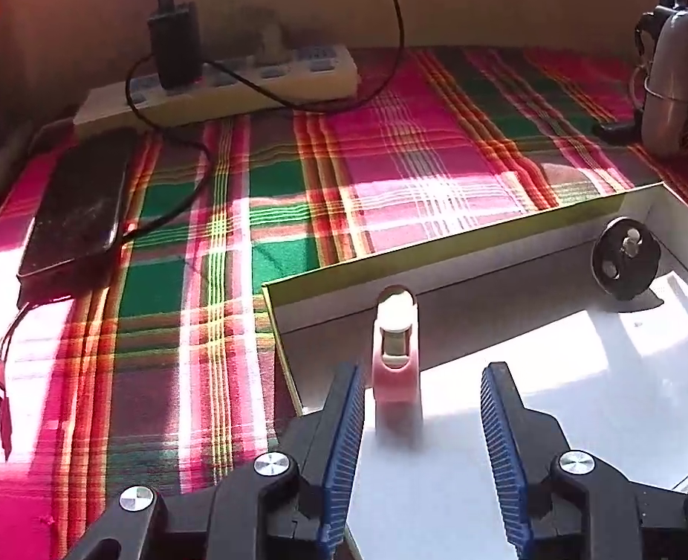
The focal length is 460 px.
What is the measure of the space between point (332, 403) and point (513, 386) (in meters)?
0.042

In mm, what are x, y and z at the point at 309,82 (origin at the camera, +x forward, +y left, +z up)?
(355, 33, 162)

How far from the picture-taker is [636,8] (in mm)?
434

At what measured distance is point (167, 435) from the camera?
7.15 inches

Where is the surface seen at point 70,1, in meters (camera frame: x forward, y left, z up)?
(0.351, 0.302, 0.279)

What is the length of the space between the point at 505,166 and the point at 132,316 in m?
0.257

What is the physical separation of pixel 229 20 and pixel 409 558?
1.559 feet

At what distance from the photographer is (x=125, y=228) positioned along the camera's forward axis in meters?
0.270

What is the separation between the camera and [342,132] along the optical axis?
33.3 centimetres

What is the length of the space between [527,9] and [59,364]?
1.846 feet

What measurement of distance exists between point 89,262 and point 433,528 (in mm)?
225

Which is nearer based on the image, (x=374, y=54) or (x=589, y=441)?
(x=589, y=441)

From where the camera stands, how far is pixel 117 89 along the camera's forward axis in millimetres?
369

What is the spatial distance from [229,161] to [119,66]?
0.788ft

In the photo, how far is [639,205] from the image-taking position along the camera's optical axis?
0.236 metres

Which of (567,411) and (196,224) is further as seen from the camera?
(196,224)

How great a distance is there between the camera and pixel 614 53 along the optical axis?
48.6cm

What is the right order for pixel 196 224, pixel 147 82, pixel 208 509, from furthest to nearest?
pixel 147 82
pixel 196 224
pixel 208 509

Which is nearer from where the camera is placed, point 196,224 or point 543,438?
point 543,438

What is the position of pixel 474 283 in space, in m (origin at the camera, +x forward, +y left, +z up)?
(0.226, -0.066, -0.002)

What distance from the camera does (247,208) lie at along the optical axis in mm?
274

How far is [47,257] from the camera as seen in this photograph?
0.783 feet

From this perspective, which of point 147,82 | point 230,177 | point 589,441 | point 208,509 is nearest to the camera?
point 208,509
